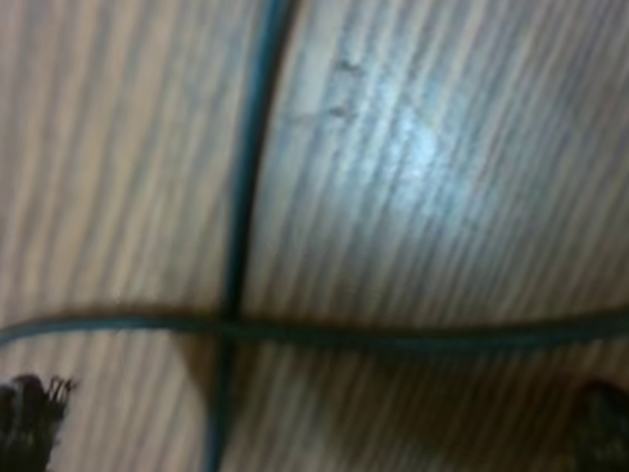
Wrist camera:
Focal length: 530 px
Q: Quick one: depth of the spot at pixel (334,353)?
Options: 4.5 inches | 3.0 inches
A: 4.5 inches
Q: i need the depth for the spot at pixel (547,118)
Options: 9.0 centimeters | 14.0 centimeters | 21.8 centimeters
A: 9.0 centimeters
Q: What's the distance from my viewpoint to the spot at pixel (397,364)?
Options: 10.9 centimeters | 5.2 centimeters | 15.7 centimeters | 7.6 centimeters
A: 10.9 centimeters
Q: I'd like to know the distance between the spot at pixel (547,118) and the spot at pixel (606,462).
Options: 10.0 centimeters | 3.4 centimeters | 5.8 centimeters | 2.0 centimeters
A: 5.8 centimeters
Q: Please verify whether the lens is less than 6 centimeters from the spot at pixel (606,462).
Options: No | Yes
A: No
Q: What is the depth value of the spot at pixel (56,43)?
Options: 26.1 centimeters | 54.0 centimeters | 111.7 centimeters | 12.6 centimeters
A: 12.6 centimeters
